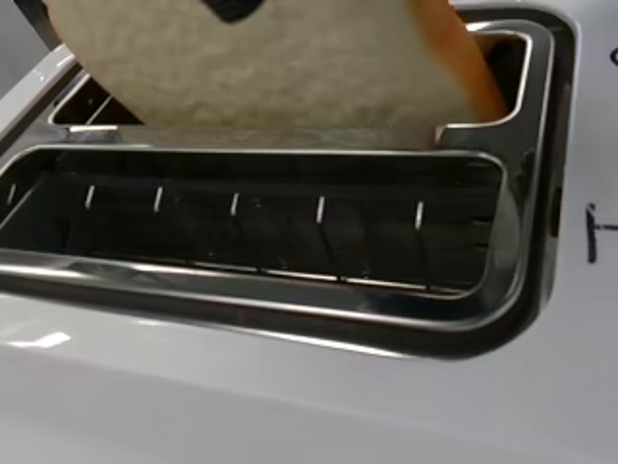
In terms of distance to the camera, which is greater: the bread slice @ (x=280, y=66) or the surface at (x=68, y=93)?
Answer: surface at (x=68, y=93)
Tell me which of the surface at (x=147, y=165) and the surface at (x=503, y=377) sits nearer to the lens.
Answer: surface at (x=503, y=377)
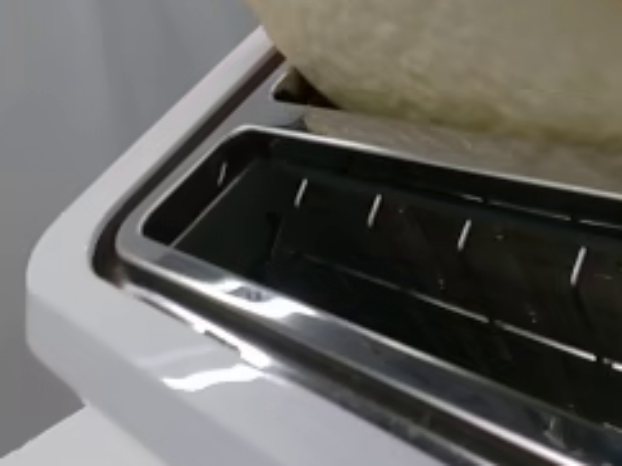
In terms of distance to the camera, which is greater: the surface at (x=8, y=124) or the surface at (x=536, y=142)?
Answer: surface at (x=8, y=124)
Tell me which of the surface at (x=70, y=321) and the surface at (x=24, y=1) sits nearer to the lens.
Answer: surface at (x=70, y=321)
